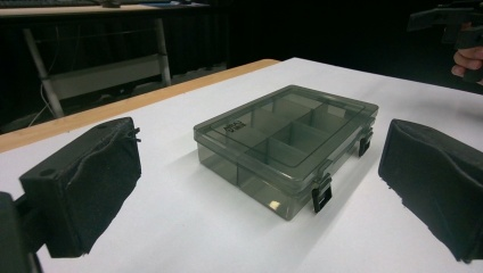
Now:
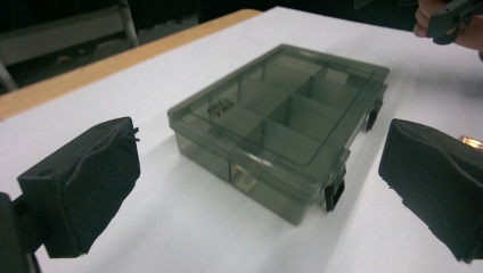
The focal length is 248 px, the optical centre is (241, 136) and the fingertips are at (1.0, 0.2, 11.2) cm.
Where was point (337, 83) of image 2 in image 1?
[336, 116]
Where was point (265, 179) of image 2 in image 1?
[262, 177]
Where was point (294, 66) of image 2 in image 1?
[299, 101]
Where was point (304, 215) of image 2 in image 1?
[295, 213]
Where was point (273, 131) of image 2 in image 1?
[275, 145]
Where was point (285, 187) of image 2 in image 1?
[277, 182]
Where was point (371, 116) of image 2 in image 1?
[362, 143]
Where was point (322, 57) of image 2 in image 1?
[323, 96]
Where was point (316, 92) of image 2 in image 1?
[316, 122]
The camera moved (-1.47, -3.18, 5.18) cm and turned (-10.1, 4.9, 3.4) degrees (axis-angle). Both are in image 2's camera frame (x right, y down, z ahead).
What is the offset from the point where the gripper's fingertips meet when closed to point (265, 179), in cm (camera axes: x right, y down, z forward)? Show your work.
Same point in image 1: (262, 177)
Lens distortion: small
With the camera's turn undone = (262, 177) rotated by (10.1, -4.9, -3.4) degrees = (242, 132)
Parallax in y = 132 - 179 = -47 px
Pixels from centre = 132 - 136 = -4 px
Depth = (focal length × move down - pixels from centre × move ahead) / parallax = (248 × (-3.18) - (-4) × 5.18) / (-47) = (-788.64 - (-20.72)) / (-47) = -767.92 / (-47) = 16.3 cm
Right of the camera = (x - centre x) × depth / focal length = (265 - 241) × 16.3 / 248 = 1.6 cm
Down from the camera = (y - centre y) × depth / focal length = (179 - 136) × 16.3 / 248 = 2.8 cm
From the fingertips = (right, down, depth) - fingertips = (1.6, 2.8, 16.3) - (1.0, 0.2, 11.2) = (0.6, 2.6, 5.1) cm
Between the fingers? no
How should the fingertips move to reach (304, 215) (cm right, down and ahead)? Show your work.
Same point in image 1: (295, 213)
Lens distortion: small
With the camera's turn undone = (295, 213) rotated by (10.1, -4.9, -3.4) degrees = (275, 164)
Parallax in y = 164 - 215 = -51 px
Pixels from centre = 164 - 136 = 28 px
Depth = (focal length × move down - pixels from centre × move ahead) / parallax = (248 × (-3.18) - 28 × 5.18) / (-51) = (-788.64 - 145.04) / (-51) = -933.68 / (-51) = 18.3 cm
Right of the camera = (x - centre x) × depth / focal length = (304 - 241) × 18.3 / 248 = 4.6 cm
Down from the camera = (y - centre y) × depth / focal length = (215 - 136) × 18.3 / 248 = 5.8 cm
From the fingertips = (right, down, depth) - fingertips = (4.6, 5.8, 18.3) - (1.0, 0.2, 11.2) = (3.6, 5.6, 7.1) cm
Between the fingers? no
